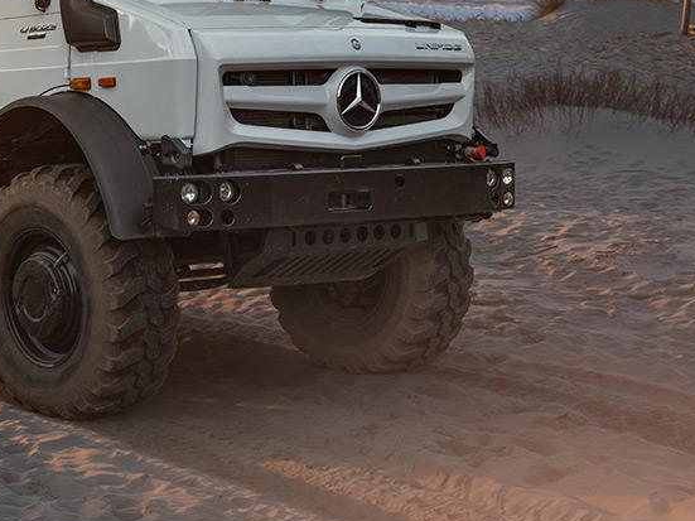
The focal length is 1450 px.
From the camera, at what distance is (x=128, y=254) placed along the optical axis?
302 inches

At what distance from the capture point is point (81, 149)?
7874 mm

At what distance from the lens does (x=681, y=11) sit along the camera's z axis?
110 ft

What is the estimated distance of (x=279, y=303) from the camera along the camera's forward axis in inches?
381

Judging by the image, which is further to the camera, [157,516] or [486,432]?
[486,432]

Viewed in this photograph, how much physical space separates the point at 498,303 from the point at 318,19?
377 centimetres

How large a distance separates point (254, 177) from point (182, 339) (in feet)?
10.6

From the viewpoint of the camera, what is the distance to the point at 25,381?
8217 mm

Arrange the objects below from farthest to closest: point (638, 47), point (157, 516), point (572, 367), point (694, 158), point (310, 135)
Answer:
point (638, 47)
point (694, 158)
point (572, 367)
point (310, 135)
point (157, 516)

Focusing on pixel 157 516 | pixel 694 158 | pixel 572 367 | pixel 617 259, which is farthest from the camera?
pixel 694 158

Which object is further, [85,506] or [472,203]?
[472,203]

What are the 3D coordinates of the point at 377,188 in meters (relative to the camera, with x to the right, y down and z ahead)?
(0.16, -0.39, 7.96)

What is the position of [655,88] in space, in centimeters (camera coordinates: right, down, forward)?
(383, -220, 1913)

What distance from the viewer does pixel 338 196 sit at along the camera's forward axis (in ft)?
25.7

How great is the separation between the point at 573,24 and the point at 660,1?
4841mm

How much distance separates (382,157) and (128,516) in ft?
8.84

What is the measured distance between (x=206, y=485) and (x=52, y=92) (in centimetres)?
246

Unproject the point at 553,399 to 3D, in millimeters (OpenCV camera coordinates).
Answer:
(1164, 794, 8853)

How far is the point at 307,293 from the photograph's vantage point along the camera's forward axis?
31.6 ft

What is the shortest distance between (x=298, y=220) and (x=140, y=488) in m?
1.66

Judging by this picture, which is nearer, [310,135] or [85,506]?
[85,506]

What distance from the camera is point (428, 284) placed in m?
8.95

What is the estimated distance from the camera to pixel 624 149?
54.9 ft
